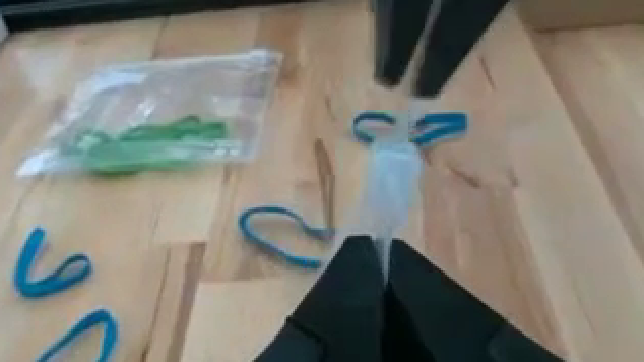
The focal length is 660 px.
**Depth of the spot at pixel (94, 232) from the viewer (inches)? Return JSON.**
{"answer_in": 15.3}

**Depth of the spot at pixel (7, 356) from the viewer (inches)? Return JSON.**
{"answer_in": 12.7}

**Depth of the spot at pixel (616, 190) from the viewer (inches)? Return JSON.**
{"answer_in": 14.4}

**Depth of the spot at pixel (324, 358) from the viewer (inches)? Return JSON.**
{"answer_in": 2.6}

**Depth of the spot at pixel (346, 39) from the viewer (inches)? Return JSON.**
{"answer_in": 21.6}

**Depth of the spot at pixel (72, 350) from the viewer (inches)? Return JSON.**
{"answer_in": 12.7}

